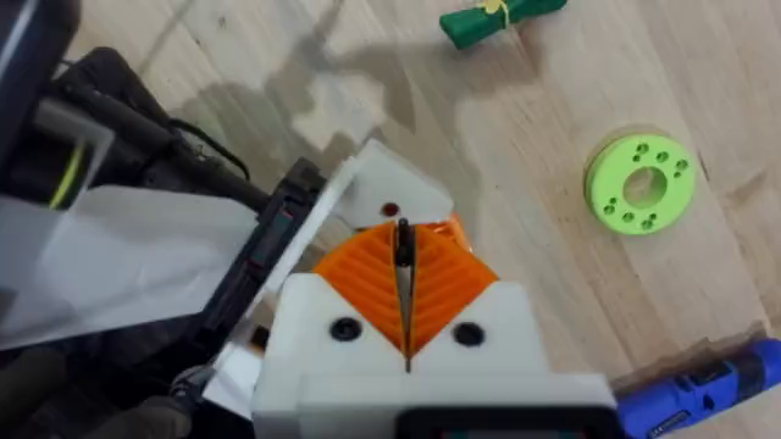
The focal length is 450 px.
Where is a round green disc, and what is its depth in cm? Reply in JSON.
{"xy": [641, 170], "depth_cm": 39.6}
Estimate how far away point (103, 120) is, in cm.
20.6
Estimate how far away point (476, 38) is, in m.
0.35
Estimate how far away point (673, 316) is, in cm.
44.3
